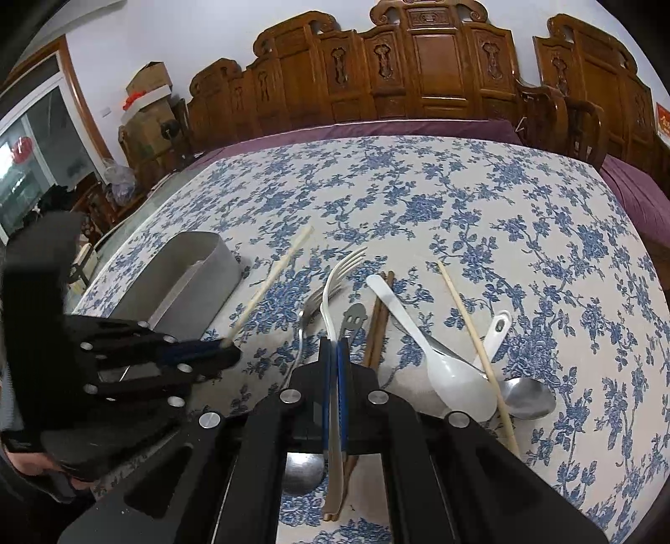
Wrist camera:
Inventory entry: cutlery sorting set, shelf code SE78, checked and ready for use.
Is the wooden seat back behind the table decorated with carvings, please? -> Yes, it is.
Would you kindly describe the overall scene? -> A round table with a blue and white floral covering holds scattered spoons, forks, chopsticks and a gray tray. Black gripper parts reach in from the bottom and left. Carved wooden seating with purple cushions curves behind the table, and cardboard boxes sit near a glass door on the left.
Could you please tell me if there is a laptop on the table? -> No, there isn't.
For the spot at pixel (260, 322) and the spot at pixel (180, 121), which is farther from the camera? -> For the spot at pixel (260, 322) versus the spot at pixel (180, 121), the deeper object is the spot at pixel (180, 121).
Of the spot at pixel (445, 229) and the spot at pixel (359, 338), which is a longer way from the camera? -> Looking at the spot at pixel (445, 229) and the spot at pixel (359, 338), the one further back is the spot at pixel (445, 229).
Which sits further from the lens, the white spoon at (438, 360) or the spot at pixel (308, 173)? -> Between the white spoon at (438, 360) and the spot at pixel (308, 173), the one that lies farther from the camera is the spot at pixel (308, 173).
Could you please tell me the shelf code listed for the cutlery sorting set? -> SE78
